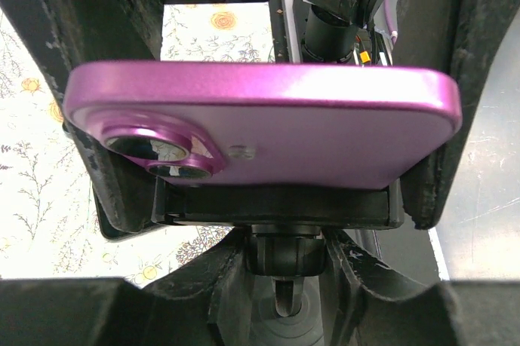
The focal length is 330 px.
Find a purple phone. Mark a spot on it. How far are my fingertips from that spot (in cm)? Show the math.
Where the fingertips would meet: pixel (291, 225), depth ≈ 14.9 cm
Purple phone: pixel (217, 124), depth ≈ 5.6 cm
Ahead = object depth - fingertip depth = 5.6 - 14.9 = -9.3 cm
Right of the fingertips ≈ -1.1 cm
Down from the fingertips ≈ -2.9 cm
Distance = sqrt(ahead^2 + right^2 + down^2) = sqrt((-9.3)^2 + (-1.1)^2 + (-2.9)^2) = 9.8 cm
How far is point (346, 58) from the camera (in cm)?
41.1
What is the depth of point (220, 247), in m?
0.103
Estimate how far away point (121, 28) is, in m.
0.080
